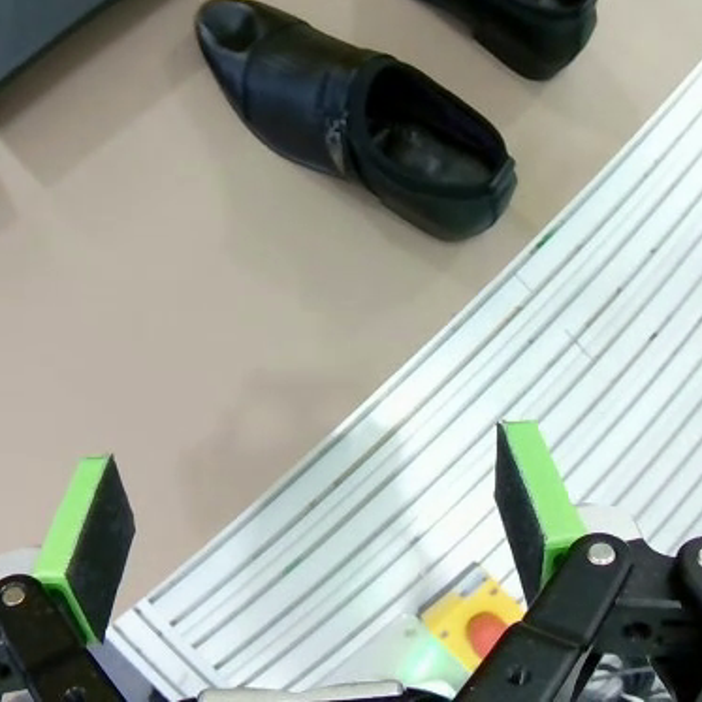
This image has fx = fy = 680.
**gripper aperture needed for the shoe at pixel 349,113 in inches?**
About 3.6 inches.

